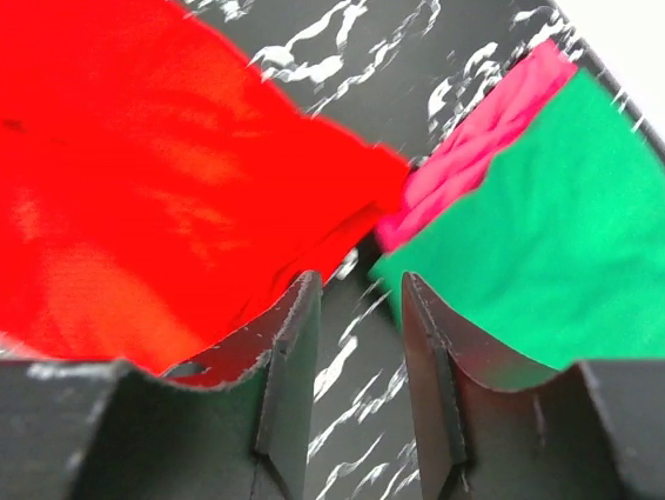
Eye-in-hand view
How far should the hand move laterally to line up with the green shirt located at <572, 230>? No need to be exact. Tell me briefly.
For the green shirt located at <572, 230>: 6 in right.
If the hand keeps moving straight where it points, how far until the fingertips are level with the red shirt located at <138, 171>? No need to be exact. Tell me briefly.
Still 5 in.
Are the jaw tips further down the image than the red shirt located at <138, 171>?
Yes.
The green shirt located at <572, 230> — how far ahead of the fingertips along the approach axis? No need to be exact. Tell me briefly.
About 5 in, forward only.
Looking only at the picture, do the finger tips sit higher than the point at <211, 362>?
Yes.
